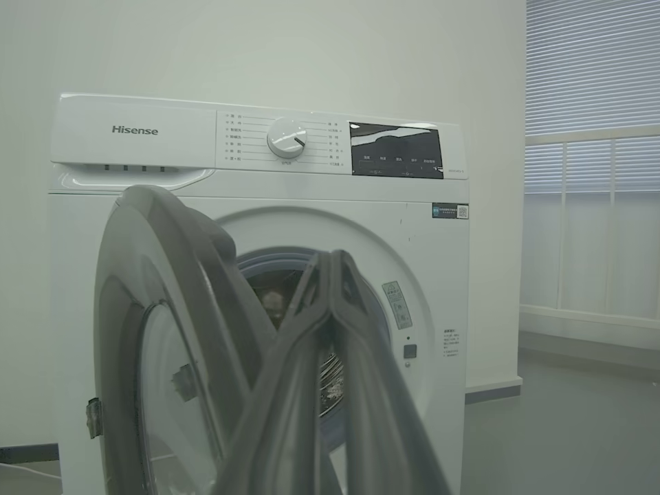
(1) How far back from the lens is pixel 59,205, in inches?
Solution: 16.7
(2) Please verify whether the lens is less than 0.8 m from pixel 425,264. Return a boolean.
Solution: True
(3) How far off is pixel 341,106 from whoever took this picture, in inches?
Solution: 41.8
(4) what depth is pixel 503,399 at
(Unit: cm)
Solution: 126.9
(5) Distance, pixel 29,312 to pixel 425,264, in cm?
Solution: 106.5
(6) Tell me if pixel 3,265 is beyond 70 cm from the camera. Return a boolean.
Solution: True
